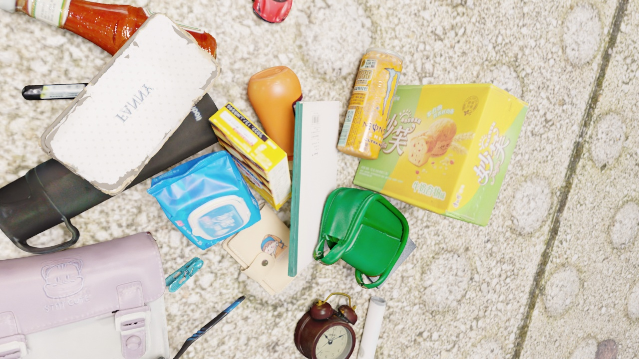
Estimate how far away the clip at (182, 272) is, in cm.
58.2
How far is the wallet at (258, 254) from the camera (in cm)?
63.0
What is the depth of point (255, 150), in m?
0.507
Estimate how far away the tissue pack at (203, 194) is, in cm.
52.8
